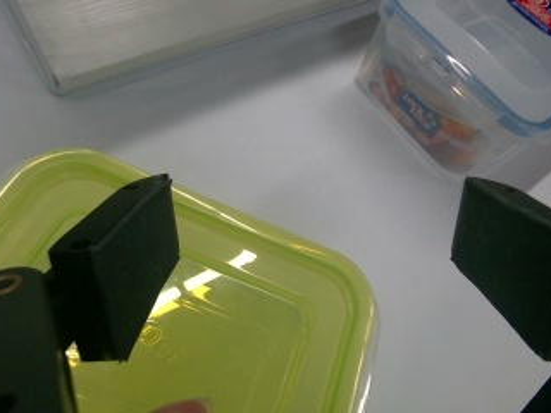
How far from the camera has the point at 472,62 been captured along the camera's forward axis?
19.3cm

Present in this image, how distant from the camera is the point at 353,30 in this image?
0.299 meters

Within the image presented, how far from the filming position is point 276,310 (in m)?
0.184

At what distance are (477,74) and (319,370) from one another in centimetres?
16.7

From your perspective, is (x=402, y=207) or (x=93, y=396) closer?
(x=93, y=396)

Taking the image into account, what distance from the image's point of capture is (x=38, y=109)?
218 millimetres

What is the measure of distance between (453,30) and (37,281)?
8.85 inches

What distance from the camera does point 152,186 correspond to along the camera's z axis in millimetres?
95

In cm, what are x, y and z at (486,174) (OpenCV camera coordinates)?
(14.5, -2.2, 25.0)

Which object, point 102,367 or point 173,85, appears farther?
point 173,85

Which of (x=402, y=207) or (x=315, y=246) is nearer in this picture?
(x=315, y=246)

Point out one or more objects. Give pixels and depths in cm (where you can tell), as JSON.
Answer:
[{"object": "clear food box", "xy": [519, 59]}, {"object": "yellow-green lidded box", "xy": [260, 317], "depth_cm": 18.1}, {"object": "pale board floor", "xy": [186, 26], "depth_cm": 25.0}]

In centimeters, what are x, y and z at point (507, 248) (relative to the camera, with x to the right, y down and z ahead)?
(5.3, 1.0, 8.4)

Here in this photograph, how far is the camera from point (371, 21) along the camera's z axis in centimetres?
30.9

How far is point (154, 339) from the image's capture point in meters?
0.170

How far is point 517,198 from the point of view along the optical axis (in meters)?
0.086

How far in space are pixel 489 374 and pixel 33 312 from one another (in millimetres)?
208

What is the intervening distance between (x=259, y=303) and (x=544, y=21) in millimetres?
240
